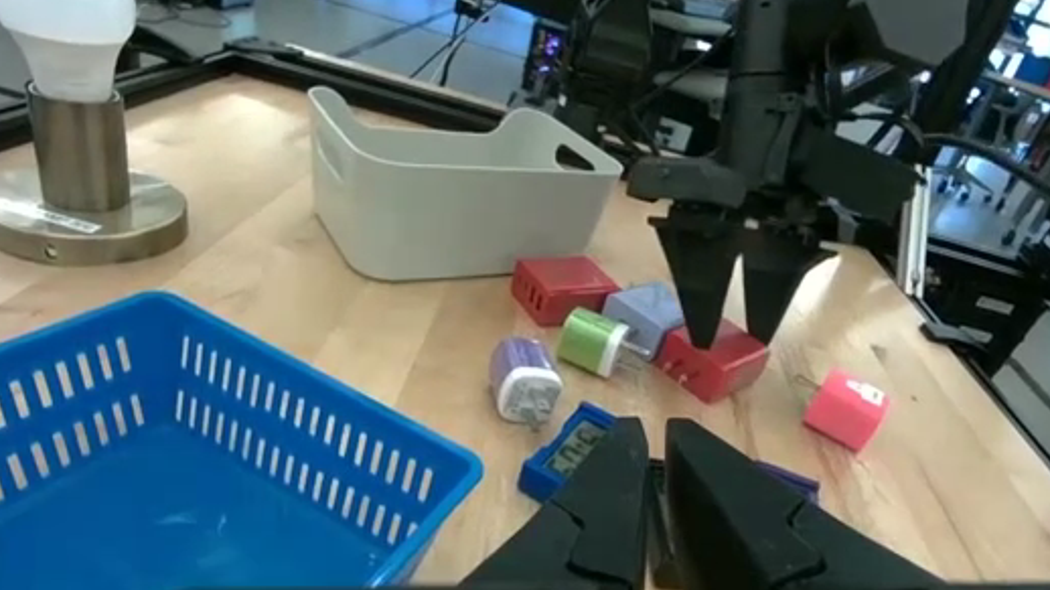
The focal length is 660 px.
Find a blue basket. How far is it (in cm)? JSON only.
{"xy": [165, 463], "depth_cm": 27.5}
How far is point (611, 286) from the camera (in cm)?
47.8
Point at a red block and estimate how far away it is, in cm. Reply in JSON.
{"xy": [718, 370], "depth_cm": 41.5}
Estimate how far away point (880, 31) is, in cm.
30.5
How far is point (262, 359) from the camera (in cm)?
26.5
